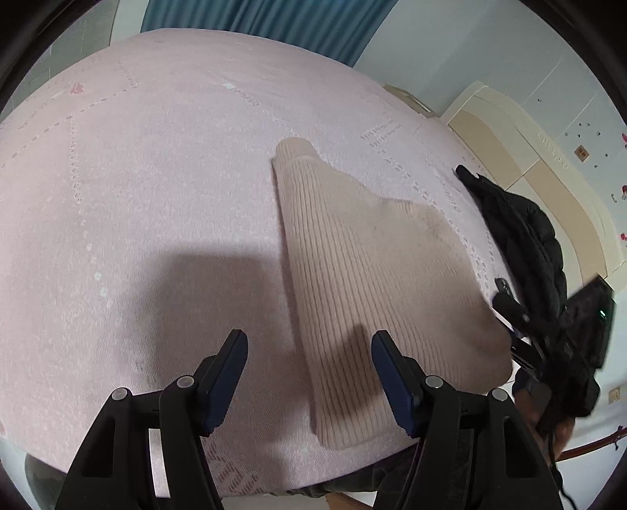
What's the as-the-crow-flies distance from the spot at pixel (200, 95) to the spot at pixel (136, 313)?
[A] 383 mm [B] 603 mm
A

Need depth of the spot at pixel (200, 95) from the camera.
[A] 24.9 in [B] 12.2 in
B

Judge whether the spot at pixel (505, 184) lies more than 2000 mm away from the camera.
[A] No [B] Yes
A

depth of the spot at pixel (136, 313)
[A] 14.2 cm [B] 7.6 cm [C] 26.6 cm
A

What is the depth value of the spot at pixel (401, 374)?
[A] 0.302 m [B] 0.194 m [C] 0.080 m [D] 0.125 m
C

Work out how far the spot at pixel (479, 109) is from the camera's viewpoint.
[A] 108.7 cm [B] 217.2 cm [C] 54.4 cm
A

